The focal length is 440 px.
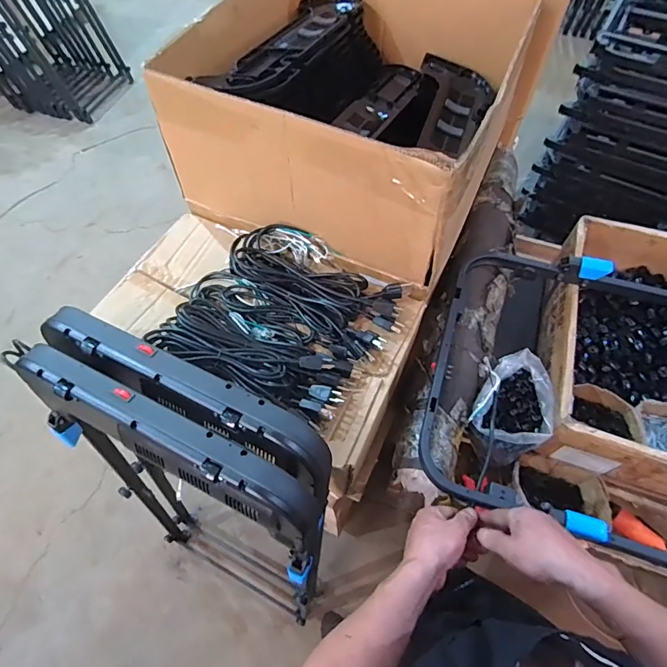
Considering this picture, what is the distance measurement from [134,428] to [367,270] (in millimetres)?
475

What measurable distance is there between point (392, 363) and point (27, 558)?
1457 mm

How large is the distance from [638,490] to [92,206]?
2445 millimetres

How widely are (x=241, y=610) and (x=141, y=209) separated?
181.7 centimetres

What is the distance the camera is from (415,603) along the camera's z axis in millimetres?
519

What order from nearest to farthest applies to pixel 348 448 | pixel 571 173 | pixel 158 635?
1. pixel 348 448
2. pixel 158 635
3. pixel 571 173

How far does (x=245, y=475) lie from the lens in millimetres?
513

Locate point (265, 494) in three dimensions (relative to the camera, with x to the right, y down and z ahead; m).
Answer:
(-0.079, 0.187, 0.505)

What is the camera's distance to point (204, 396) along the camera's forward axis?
568mm

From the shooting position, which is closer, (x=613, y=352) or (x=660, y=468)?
(x=660, y=468)

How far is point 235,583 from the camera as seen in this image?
138.0 centimetres

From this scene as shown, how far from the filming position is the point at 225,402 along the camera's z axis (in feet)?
1.836

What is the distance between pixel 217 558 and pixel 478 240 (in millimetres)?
1242

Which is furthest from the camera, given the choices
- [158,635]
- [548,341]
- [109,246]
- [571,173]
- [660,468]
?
[109,246]

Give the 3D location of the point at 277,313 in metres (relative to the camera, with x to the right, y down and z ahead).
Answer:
(-0.103, -0.036, 0.805)

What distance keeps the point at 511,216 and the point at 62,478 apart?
1653 millimetres

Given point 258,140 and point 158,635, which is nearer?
point 258,140

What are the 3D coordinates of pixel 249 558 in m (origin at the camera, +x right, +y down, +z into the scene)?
(-0.270, 0.717, 1.390)

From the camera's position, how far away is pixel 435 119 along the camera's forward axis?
2.960ft

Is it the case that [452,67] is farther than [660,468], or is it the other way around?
[452,67]

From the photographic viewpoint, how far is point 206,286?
2.695ft

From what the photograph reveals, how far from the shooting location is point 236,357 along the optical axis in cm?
70.2

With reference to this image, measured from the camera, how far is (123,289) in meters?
0.822
